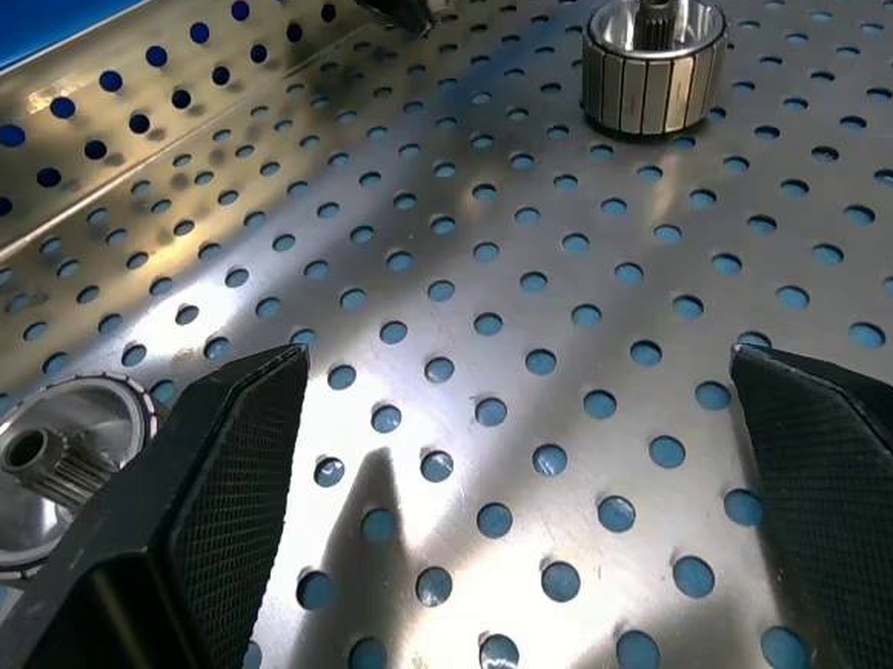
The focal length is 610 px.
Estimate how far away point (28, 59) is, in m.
0.158
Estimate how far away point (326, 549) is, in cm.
11.0
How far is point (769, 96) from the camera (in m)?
0.166
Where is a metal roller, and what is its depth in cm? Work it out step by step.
Pixel: (655, 45)
Opposite edges: (583, 63), (720, 63)
Apparent span = 720 − 583 = 137 px
True span ≈ 3.3 cm
Depth = focal length × true span / apparent span = 610 × 3.3 / 137 = 14.7 cm
